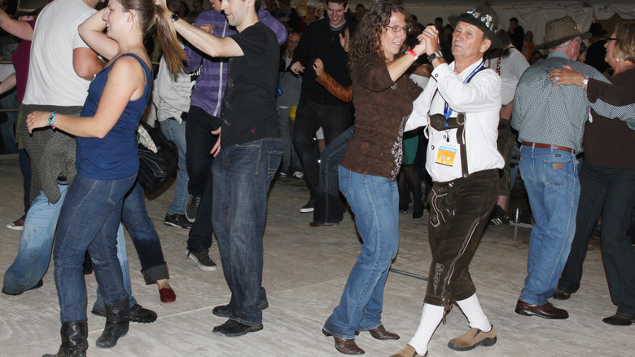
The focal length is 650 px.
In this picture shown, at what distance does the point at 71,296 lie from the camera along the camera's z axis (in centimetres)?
354

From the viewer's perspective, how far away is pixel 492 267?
5.78 metres

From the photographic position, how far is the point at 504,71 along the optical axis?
26.0 feet

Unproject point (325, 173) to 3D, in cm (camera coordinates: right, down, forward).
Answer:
(8, -5, 677)

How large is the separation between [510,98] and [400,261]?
9.93 feet

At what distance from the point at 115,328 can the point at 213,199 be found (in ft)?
3.15

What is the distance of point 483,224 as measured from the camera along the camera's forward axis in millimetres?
3729

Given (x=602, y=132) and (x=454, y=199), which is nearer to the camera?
(x=454, y=199)

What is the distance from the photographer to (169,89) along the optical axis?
629cm

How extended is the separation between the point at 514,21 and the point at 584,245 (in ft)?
32.0

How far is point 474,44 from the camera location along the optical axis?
369 centimetres

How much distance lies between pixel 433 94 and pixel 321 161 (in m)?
3.05

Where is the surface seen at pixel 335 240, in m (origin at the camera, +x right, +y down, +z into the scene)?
(0.18, 0.61, 6.46)

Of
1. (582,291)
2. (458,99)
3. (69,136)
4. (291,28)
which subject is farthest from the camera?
(291,28)

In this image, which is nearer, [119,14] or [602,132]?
[119,14]

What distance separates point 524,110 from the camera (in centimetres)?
478

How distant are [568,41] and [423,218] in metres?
3.26

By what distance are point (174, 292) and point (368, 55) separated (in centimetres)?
223

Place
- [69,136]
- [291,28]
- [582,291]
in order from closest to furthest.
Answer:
1. [69,136]
2. [582,291]
3. [291,28]

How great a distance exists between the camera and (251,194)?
394 cm

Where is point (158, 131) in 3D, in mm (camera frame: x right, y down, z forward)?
(-1232, -362, 5059)

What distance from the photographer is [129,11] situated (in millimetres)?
3469

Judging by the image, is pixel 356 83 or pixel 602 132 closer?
pixel 356 83
